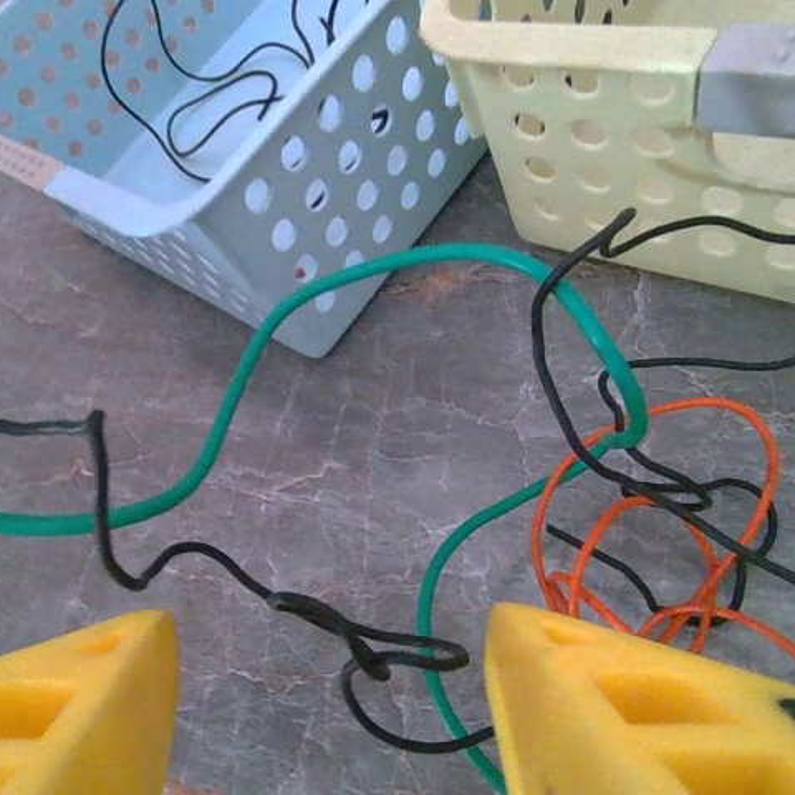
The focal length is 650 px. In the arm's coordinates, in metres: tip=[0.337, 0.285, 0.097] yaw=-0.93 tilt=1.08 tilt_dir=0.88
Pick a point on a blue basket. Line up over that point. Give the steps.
Blue basket: pixel (337, 199)
Spot straight below the gripper: (457, 700)
Gap right in the picture ≈ -0.008 m
Gap up in the picture ≈ 0.125 m
Picture right, in the arm's axes = (cos(yaw), sin(yaw)) = (cos(-0.93), sin(-0.93)) = (0.598, -0.802)
Picture up, in the arm's axes = (-sin(yaw), cos(yaw)) = (0.802, 0.598)
Move = gap right · picture right + gap up · picture up = -0.008 · (0.598, -0.802) + 0.125 · (0.802, 0.598) = (0.095, 0.081) m
Target = tip + move = (0.337, 0.285) + (0.095, 0.081) = (0.432, 0.366) m
Length of the move = √(0.095² + 0.081²) = 0.125 m
Lined up before the move (within 0.02 m)? 0.125 ≥ 0.02, so no
